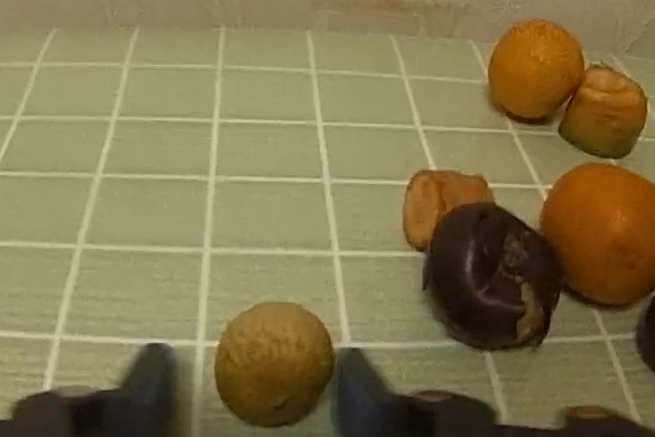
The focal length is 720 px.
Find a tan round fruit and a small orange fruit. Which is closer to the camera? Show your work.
Tan round fruit: at (276, 348), depth: about 14.4 cm
Small orange fruit: at (610, 225), depth: about 17.4 cm
Comparison: 14.4 < 17.4
Closer: tan round fruit
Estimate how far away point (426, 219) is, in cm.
20.0
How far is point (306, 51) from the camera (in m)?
0.30
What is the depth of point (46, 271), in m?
0.20
